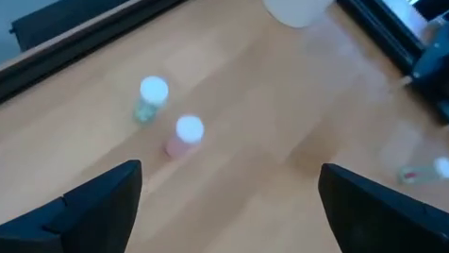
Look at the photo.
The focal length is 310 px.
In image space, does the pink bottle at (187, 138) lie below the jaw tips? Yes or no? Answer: no
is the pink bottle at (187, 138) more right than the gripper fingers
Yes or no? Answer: no
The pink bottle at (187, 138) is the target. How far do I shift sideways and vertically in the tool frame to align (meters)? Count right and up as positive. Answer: (-0.025, -0.051)
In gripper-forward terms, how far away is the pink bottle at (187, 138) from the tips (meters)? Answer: 0.158
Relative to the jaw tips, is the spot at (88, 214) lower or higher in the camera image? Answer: lower
